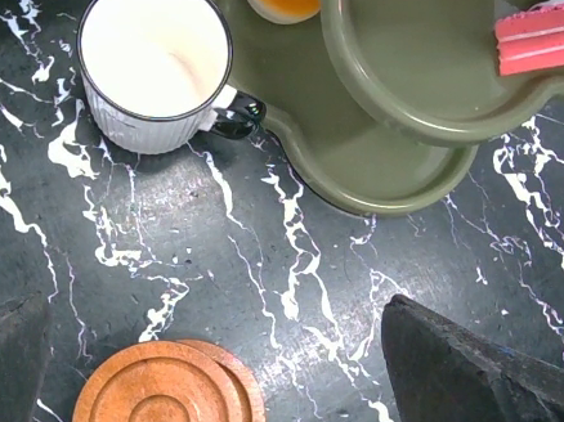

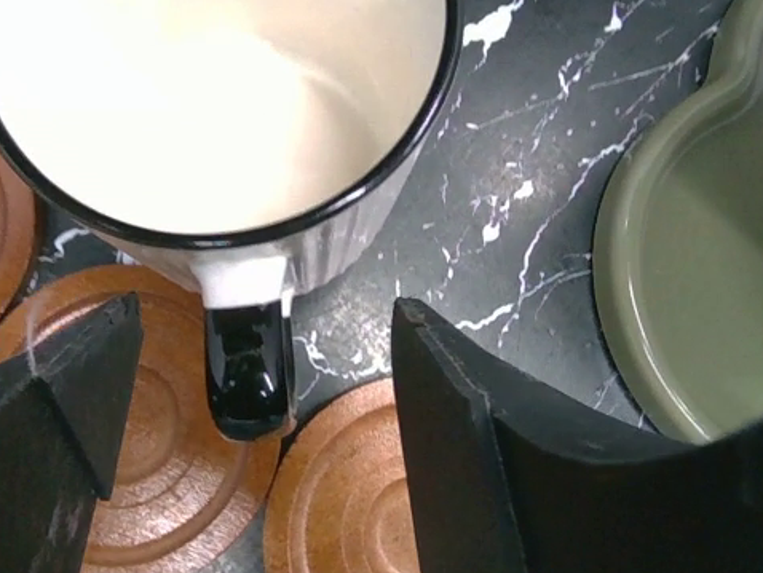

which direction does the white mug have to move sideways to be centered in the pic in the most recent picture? right
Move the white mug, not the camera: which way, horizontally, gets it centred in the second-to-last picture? right
